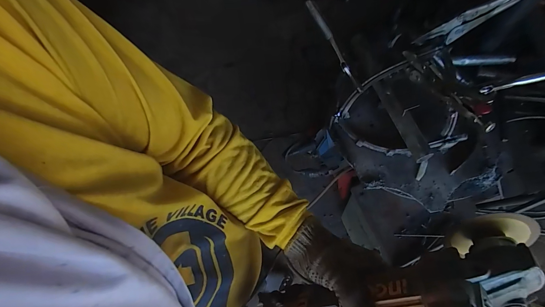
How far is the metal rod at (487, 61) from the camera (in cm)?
59.0
